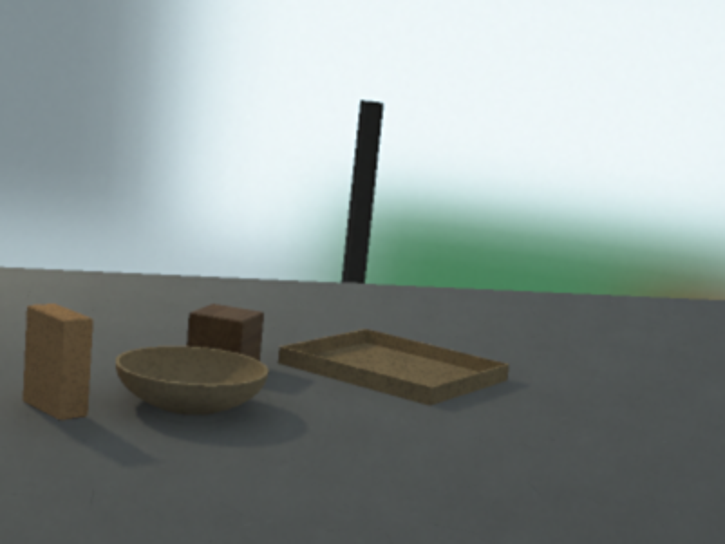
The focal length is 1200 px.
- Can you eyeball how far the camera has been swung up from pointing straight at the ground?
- 81°.
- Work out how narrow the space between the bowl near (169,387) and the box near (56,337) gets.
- 20mm.
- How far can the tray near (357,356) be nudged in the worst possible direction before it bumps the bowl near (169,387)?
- 76mm.
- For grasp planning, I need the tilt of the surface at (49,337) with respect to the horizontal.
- 90°.
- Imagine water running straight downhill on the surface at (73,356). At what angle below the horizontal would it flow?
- 90°.
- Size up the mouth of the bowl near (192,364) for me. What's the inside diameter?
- 78mm.
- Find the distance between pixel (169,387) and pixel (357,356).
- 211mm.
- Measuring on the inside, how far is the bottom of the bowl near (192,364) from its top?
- 17mm.
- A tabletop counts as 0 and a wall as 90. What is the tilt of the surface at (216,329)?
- 90°.
